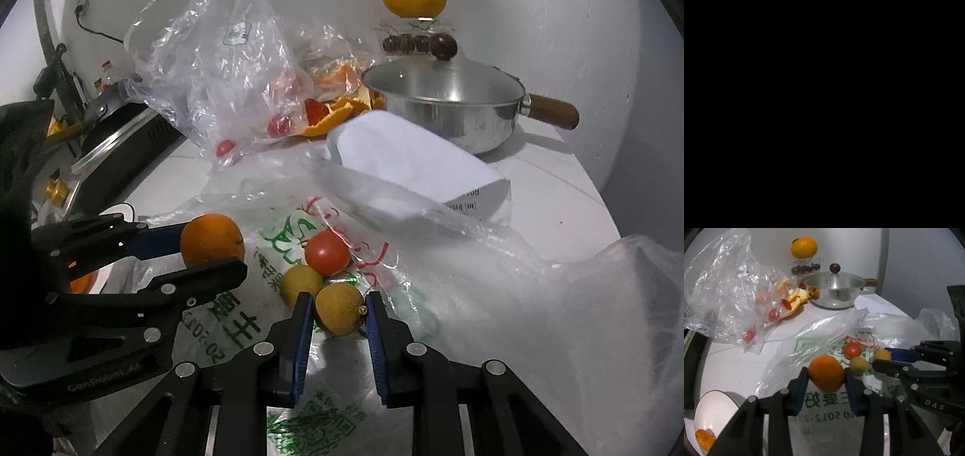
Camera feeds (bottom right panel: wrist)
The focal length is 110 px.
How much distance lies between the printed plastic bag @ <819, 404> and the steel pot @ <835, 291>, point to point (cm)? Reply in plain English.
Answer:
The 3D distance between the printed plastic bag @ <819, 404> and the steel pot @ <835, 291> comes to 22.4cm.
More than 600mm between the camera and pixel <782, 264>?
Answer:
Nope.
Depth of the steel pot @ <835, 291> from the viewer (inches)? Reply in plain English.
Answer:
The estimated depth of the steel pot @ <835, 291> from the camera is 9.2in.
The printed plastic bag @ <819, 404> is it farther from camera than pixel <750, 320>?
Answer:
Nope.
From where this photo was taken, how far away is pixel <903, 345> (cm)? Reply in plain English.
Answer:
The camera is separated from pixel <903, 345> by 15.2cm.
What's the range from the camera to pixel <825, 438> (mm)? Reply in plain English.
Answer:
The estimated depth of pixel <825, 438> from the camera is 98mm.
